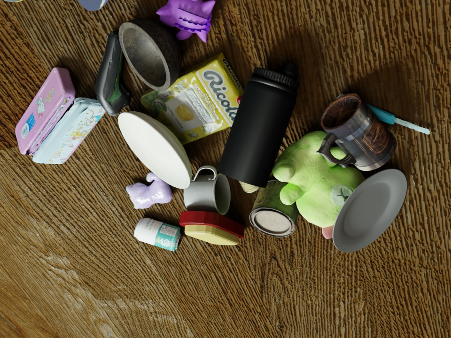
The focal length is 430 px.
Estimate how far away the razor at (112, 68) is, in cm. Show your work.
Edge pixels: (107, 38), (120, 112)
Physical size parallel to the image plane ≈ 13.3 cm
Apparent size = √((120 - 107)² + (112 - 38)²) = 75 px
Depth = focal length · physical size / apparent size = 430 · 13.3 / 75 = 76.3 cm
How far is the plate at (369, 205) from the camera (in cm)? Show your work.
Edge pixels: (401, 172), (336, 248)
Physical size parallel to the image plane ≈ 18.1 cm
Apparent size = √((401 - 336)² + (248 - 172)²) = 100 px
Depth = focal length · physical size / apparent size = 430 · 18.1 / 100 = 77.8 cm
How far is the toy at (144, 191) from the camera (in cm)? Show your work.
Edge pixels: (132, 202), (169, 185)
Physical size parallel to the image plane ≈ 8.7 cm
Apparent size = √((169 - 132)² + (202 - 185)²) = 41 px
Depth = focal length · physical size / apparent size = 430 · 8.7 / 41 = 91.2 cm
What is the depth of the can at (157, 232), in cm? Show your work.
Edge pixels: (135, 226), (179, 240)
Physical size parallel to the image plane ≈ 10.6 cm
Apparent size = √((179 - 135)² + (240 - 226)²) = 46 px
Depth = focal length · physical size / apparent size = 430 · 10.6 / 46 = 99.1 cm
